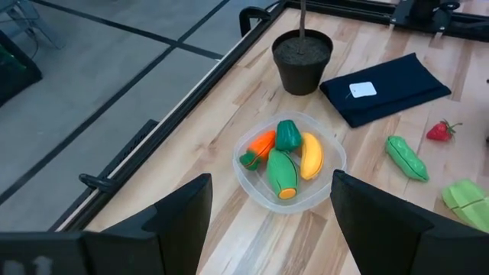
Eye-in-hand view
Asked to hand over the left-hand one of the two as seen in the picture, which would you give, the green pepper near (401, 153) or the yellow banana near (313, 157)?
the yellow banana
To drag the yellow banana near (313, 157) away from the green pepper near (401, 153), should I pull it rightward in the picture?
no
